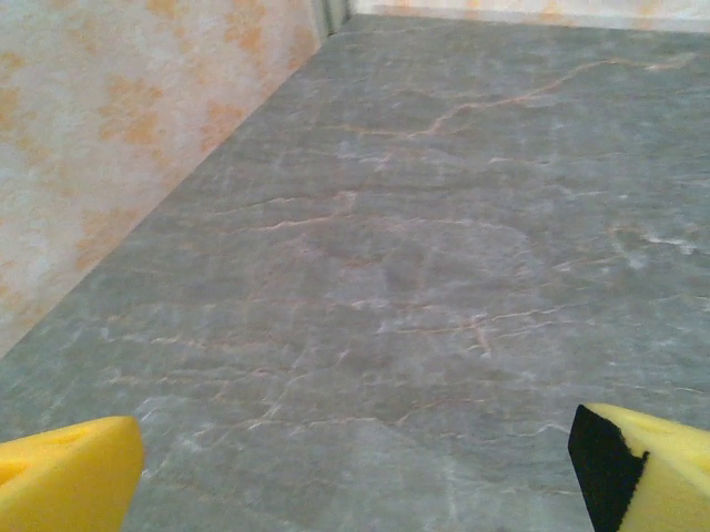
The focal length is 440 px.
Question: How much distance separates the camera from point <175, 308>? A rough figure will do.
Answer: approx. 24 centimeters

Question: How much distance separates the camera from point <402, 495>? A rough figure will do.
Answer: approx. 16 centimeters

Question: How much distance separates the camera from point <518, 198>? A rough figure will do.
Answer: approx. 24 centimeters

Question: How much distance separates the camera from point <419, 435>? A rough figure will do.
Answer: approx. 17 centimeters

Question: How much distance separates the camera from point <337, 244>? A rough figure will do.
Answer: approx. 25 centimeters

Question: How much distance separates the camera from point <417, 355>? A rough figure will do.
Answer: approx. 20 centimeters

